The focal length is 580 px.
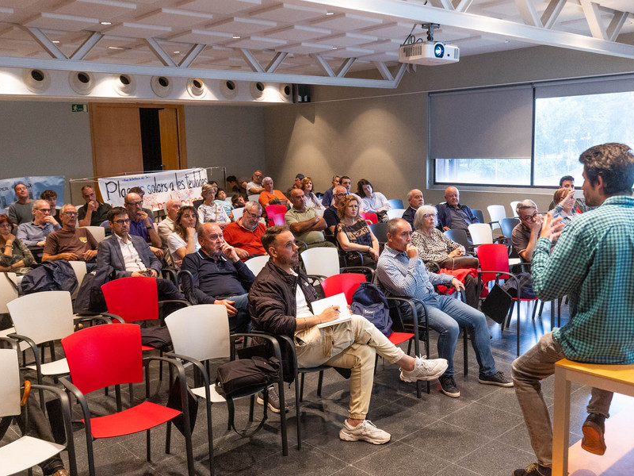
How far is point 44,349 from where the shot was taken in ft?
16.6

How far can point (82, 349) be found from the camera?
9.66 feet

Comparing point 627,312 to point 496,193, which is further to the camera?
point 496,193

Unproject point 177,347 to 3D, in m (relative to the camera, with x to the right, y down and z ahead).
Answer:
(-0.79, 0.62, 3.25)

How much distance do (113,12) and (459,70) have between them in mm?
6104

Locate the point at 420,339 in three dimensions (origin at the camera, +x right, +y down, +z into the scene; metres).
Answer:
(0.83, 0.82, 4.62)

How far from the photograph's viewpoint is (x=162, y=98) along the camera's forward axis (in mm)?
10933

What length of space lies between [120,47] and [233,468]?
25.4 feet

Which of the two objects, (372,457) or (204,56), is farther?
(204,56)

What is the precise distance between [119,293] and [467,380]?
2.61 metres

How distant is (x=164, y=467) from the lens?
10.2 ft

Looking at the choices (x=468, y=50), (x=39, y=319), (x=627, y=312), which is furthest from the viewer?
(x=468, y=50)

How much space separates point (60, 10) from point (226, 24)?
1.94 metres

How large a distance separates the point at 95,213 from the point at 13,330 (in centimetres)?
428

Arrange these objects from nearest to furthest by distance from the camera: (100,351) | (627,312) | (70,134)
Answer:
(627,312) < (100,351) < (70,134)

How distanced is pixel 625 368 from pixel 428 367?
152cm

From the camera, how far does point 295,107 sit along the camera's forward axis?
1351 centimetres

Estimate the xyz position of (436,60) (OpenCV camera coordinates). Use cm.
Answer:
(131, -194, 632)

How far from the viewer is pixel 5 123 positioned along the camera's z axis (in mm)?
10750

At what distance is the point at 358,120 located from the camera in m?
12.2

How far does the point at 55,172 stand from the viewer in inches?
447

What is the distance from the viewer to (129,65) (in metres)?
7.75
